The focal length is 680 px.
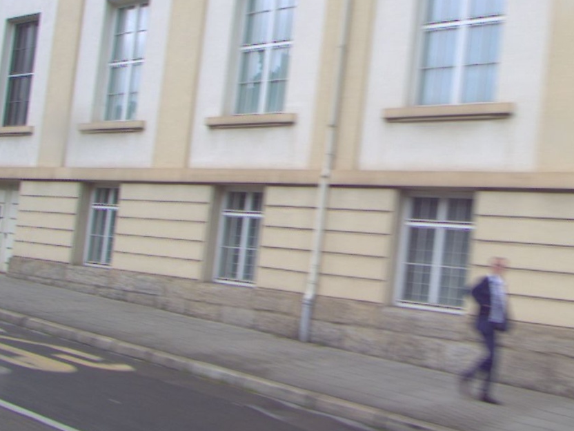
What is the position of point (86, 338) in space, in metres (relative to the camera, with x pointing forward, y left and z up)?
(10.59, 2.92, -1.78)

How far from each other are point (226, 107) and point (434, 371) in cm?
742

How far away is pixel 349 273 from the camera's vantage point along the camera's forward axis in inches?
475

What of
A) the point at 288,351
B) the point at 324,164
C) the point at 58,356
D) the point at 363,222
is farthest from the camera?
the point at 324,164

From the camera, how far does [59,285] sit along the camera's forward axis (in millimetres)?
17466

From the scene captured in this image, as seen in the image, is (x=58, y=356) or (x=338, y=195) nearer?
(x=58, y=356)

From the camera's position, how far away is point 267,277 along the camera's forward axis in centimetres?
1329

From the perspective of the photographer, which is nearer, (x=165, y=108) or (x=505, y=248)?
(x=505, y=248)

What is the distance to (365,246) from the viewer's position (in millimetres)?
11951

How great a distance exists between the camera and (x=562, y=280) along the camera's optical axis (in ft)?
31.4

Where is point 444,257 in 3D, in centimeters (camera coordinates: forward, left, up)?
(1139, -270, -68)

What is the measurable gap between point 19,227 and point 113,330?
8864 mm

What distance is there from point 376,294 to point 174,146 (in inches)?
245

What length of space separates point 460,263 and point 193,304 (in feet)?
19.2

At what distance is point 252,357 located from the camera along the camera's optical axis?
10.1 meters

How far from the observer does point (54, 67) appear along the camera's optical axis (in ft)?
62.6

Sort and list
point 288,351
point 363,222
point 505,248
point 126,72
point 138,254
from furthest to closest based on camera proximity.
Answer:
point 126,72, point 138,254, point 363,222, point 288,351, point 505,248

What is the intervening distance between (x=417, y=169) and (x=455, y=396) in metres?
4.28

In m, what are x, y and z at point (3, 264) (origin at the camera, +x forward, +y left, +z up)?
(20.11, 7.65, -1.34)

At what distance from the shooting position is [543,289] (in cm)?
976

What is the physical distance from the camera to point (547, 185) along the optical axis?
9.84 m

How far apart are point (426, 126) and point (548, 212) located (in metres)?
2.70

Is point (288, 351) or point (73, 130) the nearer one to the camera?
point (288, 351)
